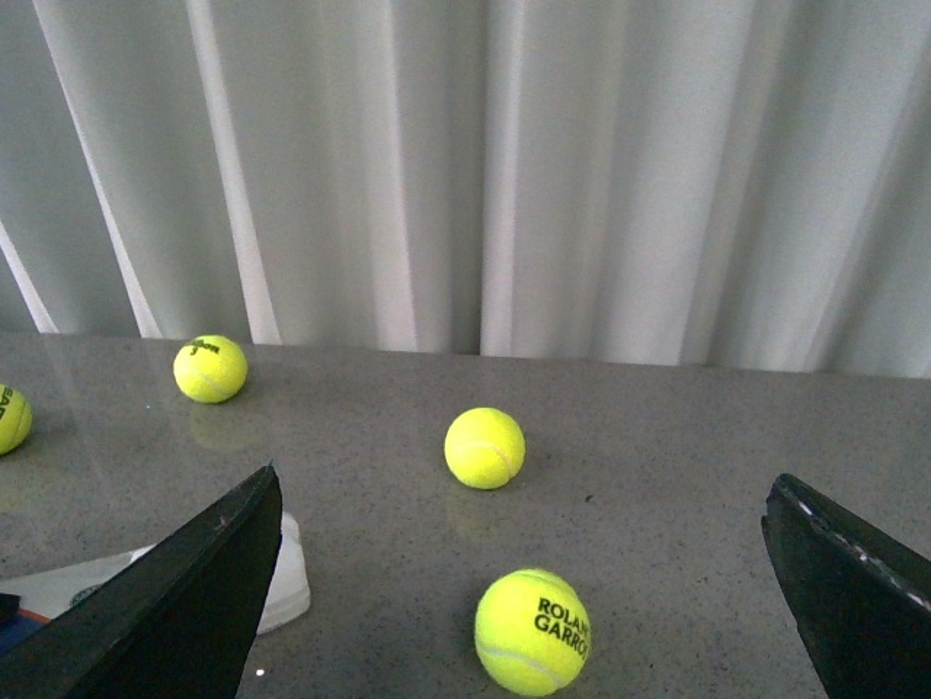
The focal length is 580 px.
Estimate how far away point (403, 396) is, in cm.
61.8
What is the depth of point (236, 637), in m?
0.086
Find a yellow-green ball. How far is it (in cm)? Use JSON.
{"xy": [533, 631], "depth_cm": 31.4}
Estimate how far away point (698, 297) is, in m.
0.656
